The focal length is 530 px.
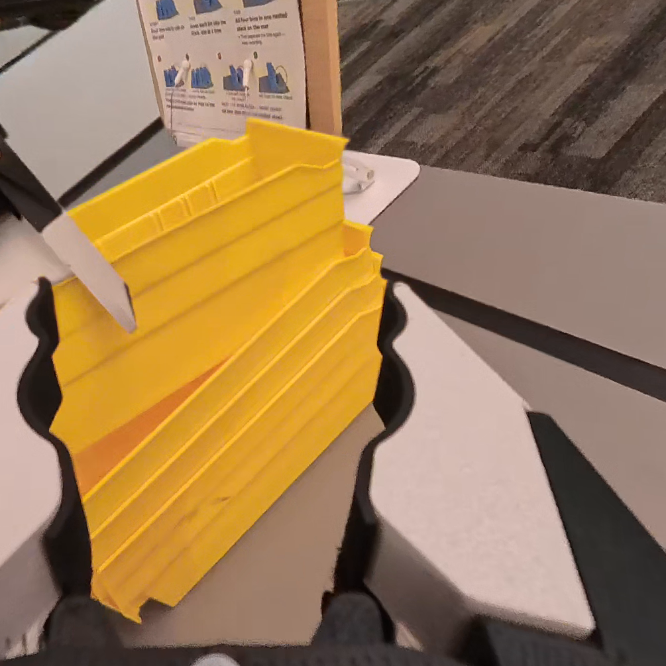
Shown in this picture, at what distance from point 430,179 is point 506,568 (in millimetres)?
617

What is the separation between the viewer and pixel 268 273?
31.7 cm

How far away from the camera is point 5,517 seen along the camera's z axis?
0.064 m

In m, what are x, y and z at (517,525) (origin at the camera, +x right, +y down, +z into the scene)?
(0.023, 0.025, 0.077)

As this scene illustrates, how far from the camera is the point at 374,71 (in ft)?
8.544

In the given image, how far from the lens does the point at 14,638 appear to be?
6.2cm

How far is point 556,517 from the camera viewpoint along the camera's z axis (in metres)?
0.079

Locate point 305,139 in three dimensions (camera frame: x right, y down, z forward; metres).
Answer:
(-0.020, -0.120, 0.329)

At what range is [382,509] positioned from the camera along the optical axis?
2.96 inches

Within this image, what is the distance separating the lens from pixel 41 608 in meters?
0.065

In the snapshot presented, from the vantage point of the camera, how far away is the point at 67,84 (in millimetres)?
2755

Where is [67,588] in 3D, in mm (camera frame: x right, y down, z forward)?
(-38, 36, 71)

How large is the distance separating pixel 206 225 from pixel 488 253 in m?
0.334

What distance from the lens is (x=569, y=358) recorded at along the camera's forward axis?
442 millimetres
